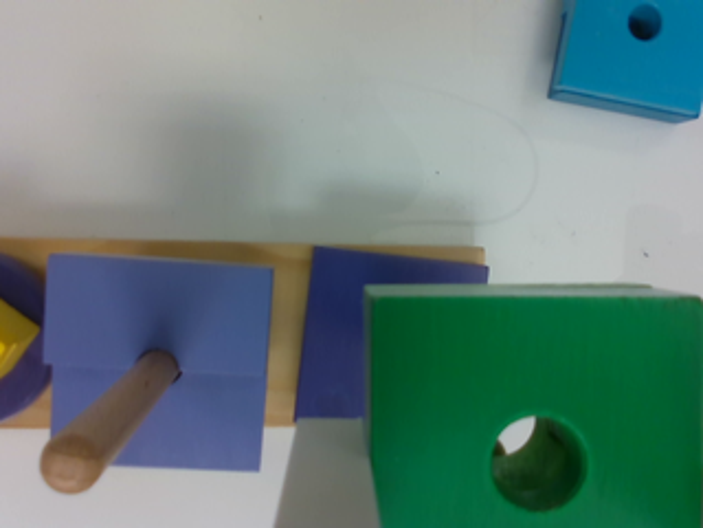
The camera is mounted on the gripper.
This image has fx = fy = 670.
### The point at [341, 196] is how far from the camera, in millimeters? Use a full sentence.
Relative to the camera, the point at [341, 196] sits at a depth of 326mm.

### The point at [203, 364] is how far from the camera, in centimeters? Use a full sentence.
Seen from the camera, the point at [203, 364] lies at a depth of 23.8cm.

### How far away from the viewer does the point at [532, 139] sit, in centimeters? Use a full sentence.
From where the picture was taken, the point at [532, 139] is about 33.2cm away.

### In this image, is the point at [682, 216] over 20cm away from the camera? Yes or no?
yes

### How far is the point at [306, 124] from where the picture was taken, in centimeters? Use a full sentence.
The distance between the lens and the point at [306, 124] is 32.4cm.

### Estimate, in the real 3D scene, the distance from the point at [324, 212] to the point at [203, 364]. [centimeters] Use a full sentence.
Going straight from the point at [324, 212] to the point at [203, 364] covers 11.3cm.

